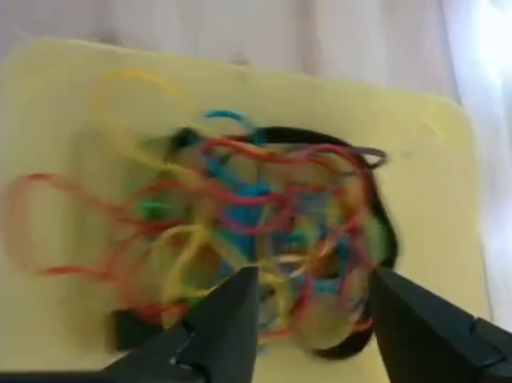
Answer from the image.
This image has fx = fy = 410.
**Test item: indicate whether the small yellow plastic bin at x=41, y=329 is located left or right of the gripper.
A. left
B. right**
A

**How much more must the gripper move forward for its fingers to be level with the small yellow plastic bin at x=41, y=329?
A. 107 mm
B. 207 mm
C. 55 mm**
C

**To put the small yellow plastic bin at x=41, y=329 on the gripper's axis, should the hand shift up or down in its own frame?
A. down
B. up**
A

